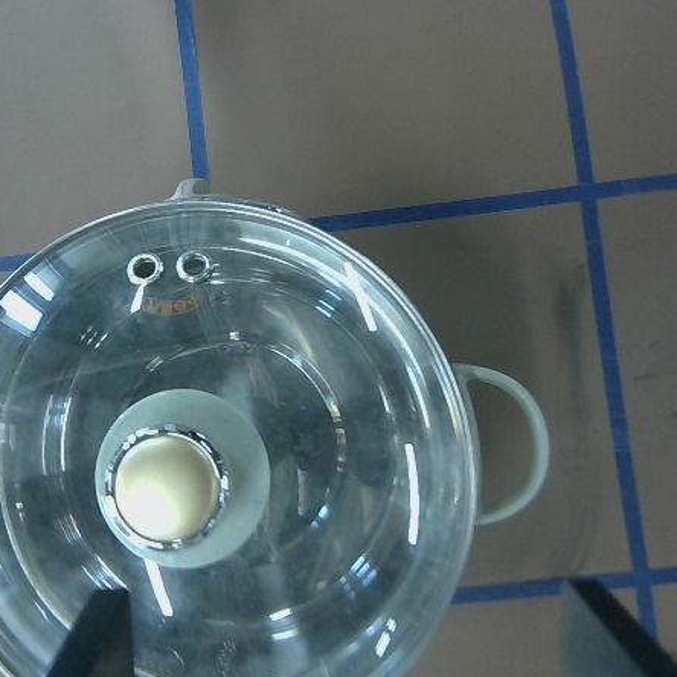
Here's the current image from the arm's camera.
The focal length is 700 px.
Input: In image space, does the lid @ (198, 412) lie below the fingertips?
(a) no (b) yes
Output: a
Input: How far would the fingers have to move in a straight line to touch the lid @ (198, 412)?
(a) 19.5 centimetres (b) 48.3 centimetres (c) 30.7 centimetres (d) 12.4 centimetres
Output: d
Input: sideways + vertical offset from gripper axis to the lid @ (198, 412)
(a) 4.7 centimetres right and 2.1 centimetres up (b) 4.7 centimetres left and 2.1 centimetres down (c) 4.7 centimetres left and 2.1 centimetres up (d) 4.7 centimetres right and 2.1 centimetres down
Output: c
